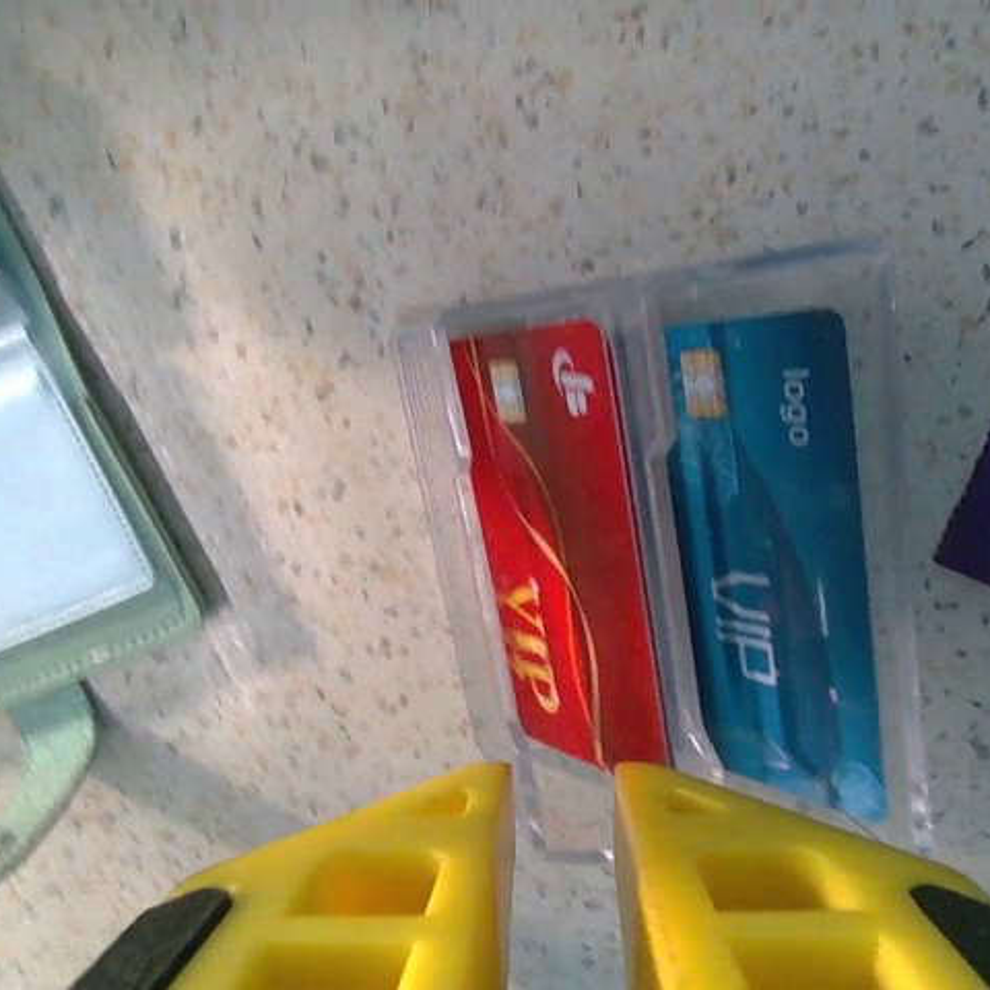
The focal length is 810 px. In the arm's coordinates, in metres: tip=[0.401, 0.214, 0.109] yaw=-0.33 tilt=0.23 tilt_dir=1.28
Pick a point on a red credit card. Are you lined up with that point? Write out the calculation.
Red credit card: pixel (551, 479)
Where the gripper would land: (564, 616)
Gap right in the picture ≈ -0.003 m
Gap up in the picture ≈ 0.027 m
Picture right, in the arm's axes = (cos(yaw), sin(yaw)) = (cos(-0.33), sin(-0.33)) = (0.946, -0.324)
Picture up, in the arm's axes = (-sin(yaw), cos(yaw)) = (0.324, 0.946)
Move = gap right * picture right + gap up * picture up = -0.003 * (0.946, -0.324) + 0.027 * (0.324, 0.946) = (0.006, 0.027) m
Target = tip + move = (0.401, 0.214) + (0.006, 0.027) = (0.407, 0.241) m
Length of the move = sqrt(0.006^2 + 0.027^2) = 0.028 m
Lined up (within 0.02 m)? 0.028 >= 0.02, so no
